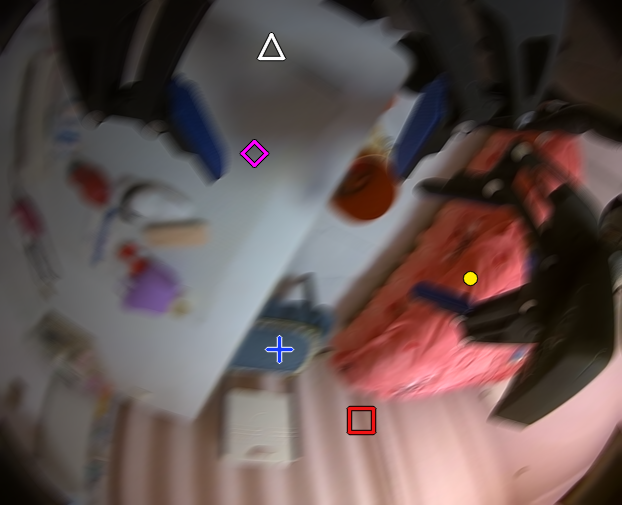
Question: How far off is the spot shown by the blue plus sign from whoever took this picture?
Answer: 95.6 cm

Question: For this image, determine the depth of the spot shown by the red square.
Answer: 126.2 cm

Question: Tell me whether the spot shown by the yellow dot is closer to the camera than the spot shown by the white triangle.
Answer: Nope

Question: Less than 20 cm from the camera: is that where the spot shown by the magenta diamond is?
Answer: Nope

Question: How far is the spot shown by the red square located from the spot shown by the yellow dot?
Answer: 119.3 cm

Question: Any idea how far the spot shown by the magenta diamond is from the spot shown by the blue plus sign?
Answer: 91.0 cm

